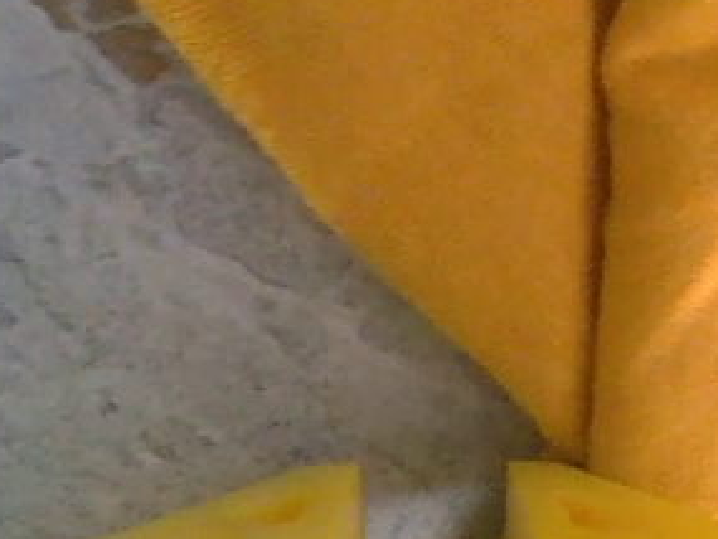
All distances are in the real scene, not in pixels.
Query: So how far is pixel <673, 210> from pixel <558, 399>?
Result: About 2.1 cm
Query: So how far away from us is pixel <673, 210> in this picture?
Result: About 7.9 cm
Query: Estimate how far from the lens pixel <558, 399> is.
Result: About 8.9 cm
Query: Taking 3.6 cm as the threshold, is pixel <643, 28> beyond it from the camera?
Result: Yep
Query: How far does pixel <396, 44> lie from the point of view of this shot?
Result: About 7.4 cm
Query: Can you tell how far pixel <621, 112> is from the camera?
Result: About 7.9 cm
